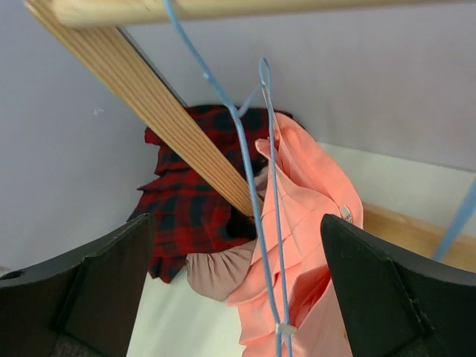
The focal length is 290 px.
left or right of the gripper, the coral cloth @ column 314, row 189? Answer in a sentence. The lateral correction needed for the coral cloth @ column 314, row 189 is to the right.
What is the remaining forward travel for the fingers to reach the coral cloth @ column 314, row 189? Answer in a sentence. The approach depth from the fingertips to the coral cloth @ column 314, row 189 is about 6.1 inches.
